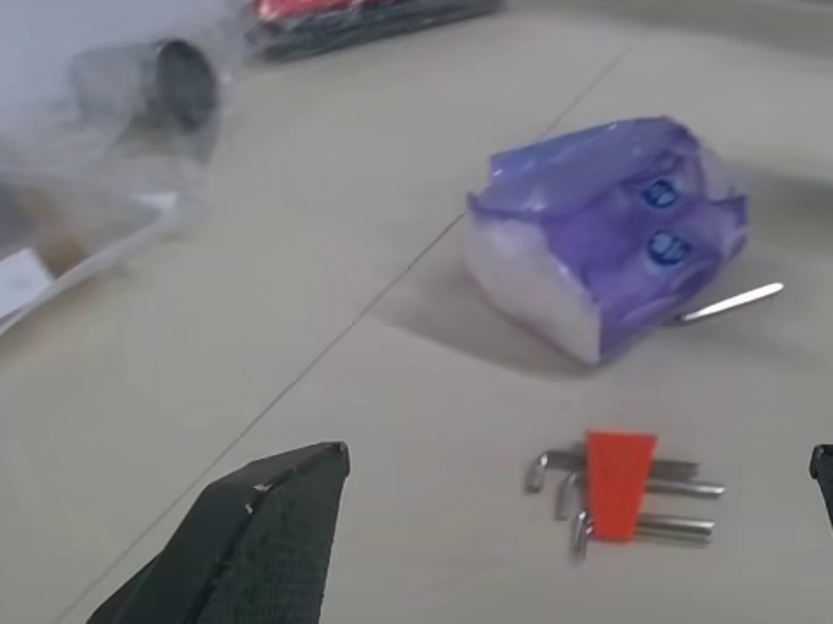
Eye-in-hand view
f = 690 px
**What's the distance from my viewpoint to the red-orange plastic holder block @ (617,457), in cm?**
27.4 centimetres

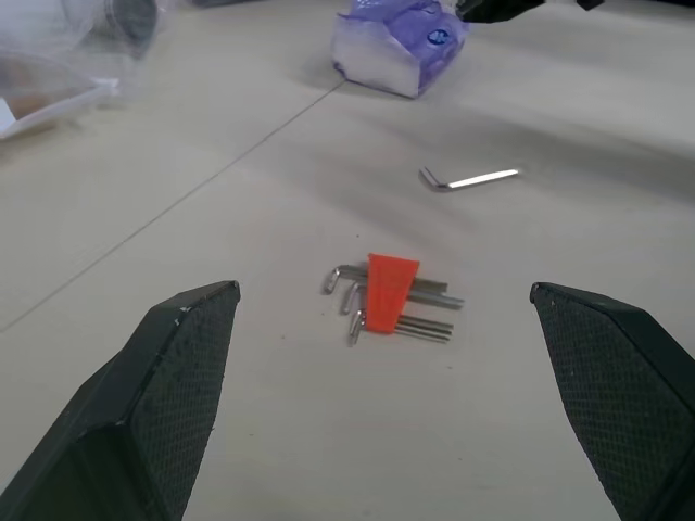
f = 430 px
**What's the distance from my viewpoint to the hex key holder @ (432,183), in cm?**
29.9 centimetres

